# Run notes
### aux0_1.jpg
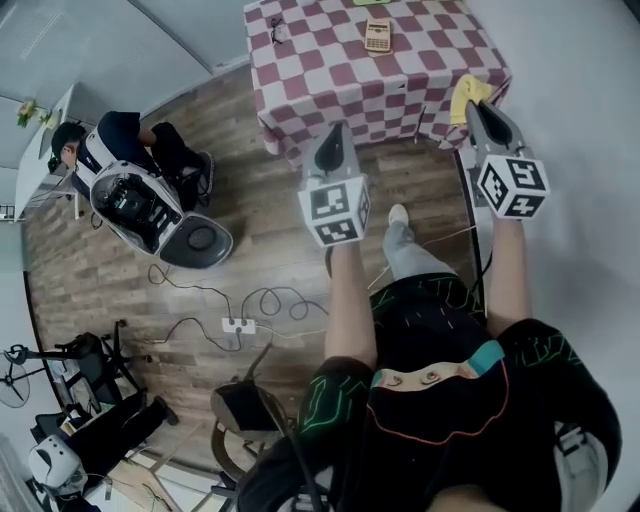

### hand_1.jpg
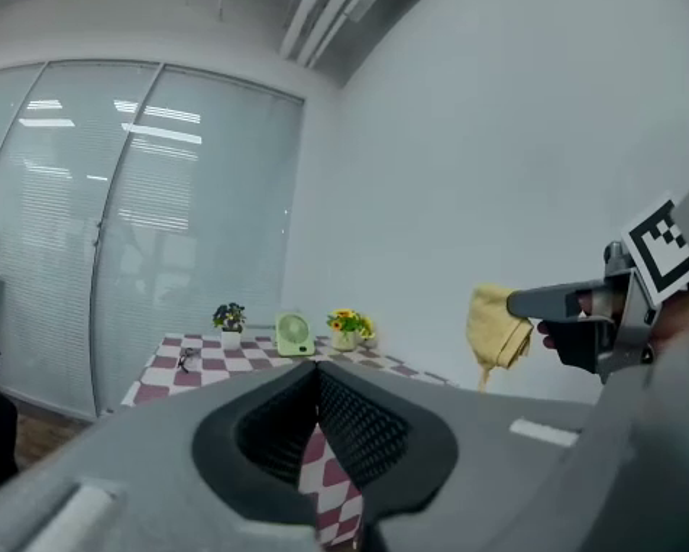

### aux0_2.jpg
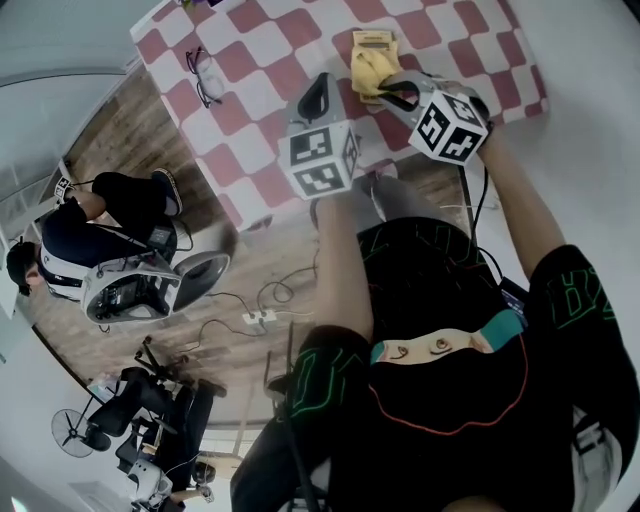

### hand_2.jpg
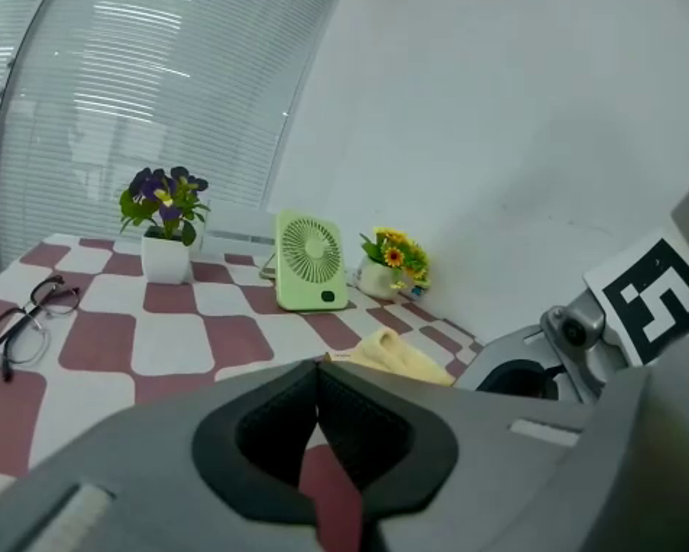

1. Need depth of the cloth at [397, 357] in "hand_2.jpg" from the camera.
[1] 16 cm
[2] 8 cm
1
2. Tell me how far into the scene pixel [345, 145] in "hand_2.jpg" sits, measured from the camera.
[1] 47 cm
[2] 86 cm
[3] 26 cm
2
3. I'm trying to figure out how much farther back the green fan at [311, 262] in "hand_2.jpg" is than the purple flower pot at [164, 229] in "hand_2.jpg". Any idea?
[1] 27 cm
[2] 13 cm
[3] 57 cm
2
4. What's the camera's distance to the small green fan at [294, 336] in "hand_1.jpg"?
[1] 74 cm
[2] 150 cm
1
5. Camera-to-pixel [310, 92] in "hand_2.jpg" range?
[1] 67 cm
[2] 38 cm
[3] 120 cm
1
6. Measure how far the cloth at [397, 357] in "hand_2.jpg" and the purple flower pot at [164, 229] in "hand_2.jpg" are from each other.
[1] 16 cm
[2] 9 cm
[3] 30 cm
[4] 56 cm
3
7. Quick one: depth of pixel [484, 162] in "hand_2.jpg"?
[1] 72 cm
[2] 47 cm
2
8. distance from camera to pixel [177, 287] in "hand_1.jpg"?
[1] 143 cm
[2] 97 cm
2
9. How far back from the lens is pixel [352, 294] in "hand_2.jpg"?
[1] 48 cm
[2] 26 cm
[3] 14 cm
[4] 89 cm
1
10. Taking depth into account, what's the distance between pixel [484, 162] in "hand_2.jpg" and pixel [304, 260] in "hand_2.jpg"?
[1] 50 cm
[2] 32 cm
1
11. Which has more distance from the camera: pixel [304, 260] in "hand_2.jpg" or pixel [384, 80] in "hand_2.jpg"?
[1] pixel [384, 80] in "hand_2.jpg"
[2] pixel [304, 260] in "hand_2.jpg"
1
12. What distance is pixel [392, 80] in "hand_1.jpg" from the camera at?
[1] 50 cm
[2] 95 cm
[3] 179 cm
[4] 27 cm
2
